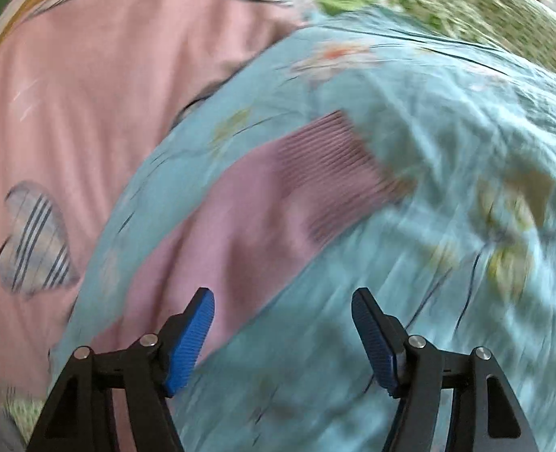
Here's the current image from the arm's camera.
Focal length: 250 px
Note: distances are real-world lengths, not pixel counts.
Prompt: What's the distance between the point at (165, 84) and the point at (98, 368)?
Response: 458 millimetres

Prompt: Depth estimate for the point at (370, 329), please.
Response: 88 millimetres

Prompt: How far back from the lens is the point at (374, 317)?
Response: 87 millimetres

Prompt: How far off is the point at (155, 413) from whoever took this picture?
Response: 44 millimetres

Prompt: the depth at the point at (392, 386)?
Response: 62 millimetres

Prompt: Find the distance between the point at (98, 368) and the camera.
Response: 59 millimetres

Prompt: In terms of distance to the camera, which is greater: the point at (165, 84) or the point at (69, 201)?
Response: the point at (165, 84)

